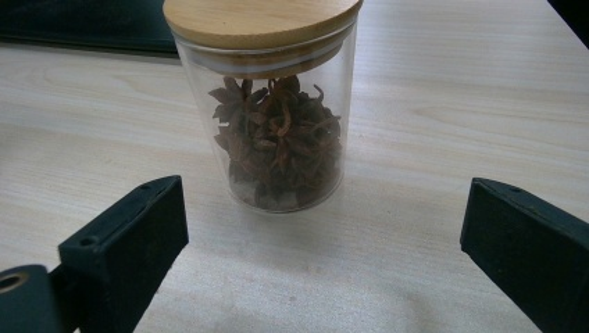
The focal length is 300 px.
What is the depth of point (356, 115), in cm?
19.0
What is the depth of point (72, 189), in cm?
16.2
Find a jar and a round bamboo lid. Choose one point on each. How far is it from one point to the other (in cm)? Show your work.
Jar: at (267, 50), depth ≈ 8.4 cm
Round bamboo lid: at (229, 24), depth ≈ 8.6 cm
Difference across the image ≈ 1.4 cm
Depth difference = 8.6 − 8.4 = 0.2 cm
Straight-line distance = √(difference across the image² + depth difference²) = √(1.4² + 0.2²) = 1.4 cm
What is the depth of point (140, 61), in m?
0.26
